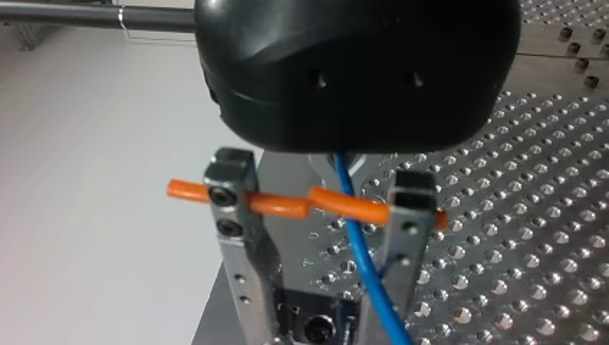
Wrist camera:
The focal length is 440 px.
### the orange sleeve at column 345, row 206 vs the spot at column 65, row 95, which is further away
The spot at column 65, row 95.

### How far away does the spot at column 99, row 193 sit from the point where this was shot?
Around 119.4 centimetres.

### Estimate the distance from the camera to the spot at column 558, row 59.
Around 39.8 centimetres.

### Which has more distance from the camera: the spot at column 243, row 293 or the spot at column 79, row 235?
The spot at column 79, row 235.

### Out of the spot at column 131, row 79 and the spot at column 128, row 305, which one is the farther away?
The spot at column 131, row 79.

